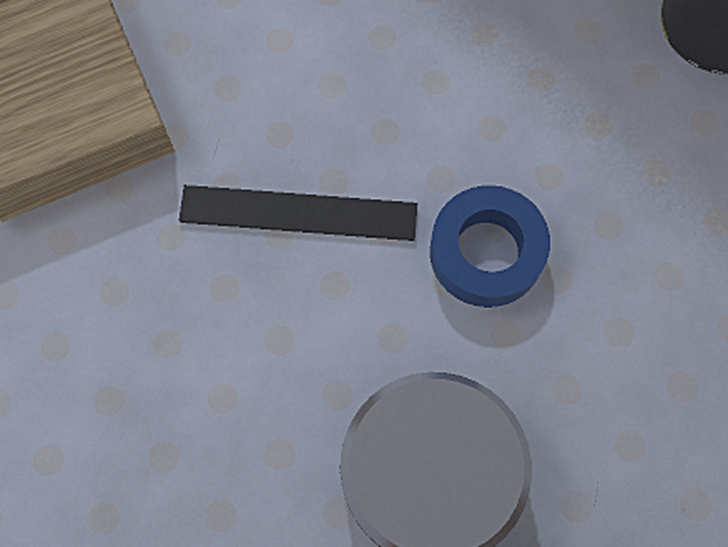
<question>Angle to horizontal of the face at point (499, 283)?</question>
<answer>0 degrees</answer>
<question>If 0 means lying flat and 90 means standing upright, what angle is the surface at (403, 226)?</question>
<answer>0 degrees</answer>
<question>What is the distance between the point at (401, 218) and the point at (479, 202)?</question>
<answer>4 cm</answer>
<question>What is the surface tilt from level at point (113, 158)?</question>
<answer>90 degrees</answer>
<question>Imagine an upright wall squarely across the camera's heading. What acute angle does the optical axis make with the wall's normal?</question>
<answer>73 degrees</answer>
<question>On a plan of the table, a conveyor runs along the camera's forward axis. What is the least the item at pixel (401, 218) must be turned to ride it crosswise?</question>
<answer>5 degrees</answer>
